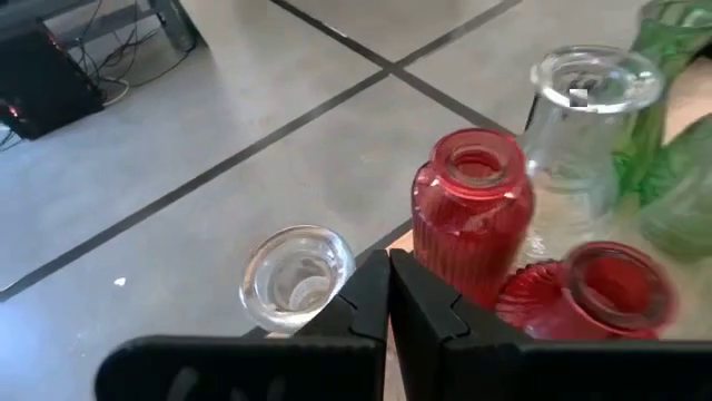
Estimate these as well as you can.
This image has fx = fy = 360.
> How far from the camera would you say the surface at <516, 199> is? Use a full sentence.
From the viewpoint of this photo, the surface at <516, 199> is 0.14 meters away.
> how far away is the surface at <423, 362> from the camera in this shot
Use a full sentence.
The camera is separated from the surface at <423, 362> by 0.07 meters.
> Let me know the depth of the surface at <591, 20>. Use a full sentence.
The camera depth at the surface at <591, 20> is 2.05 meters.
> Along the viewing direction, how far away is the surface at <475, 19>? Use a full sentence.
The surface at <475, 19> lies at roughly 2.22 meters from the camera.
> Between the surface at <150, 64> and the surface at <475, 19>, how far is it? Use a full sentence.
The actual distance between the surface at <475, 19> and the surface at <150, 64> is close to 2.18 meters.
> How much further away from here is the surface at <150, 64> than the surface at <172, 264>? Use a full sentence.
The extra depth of the surface at <150, 64> over the surface at <172, 264> is 1.05 meters.
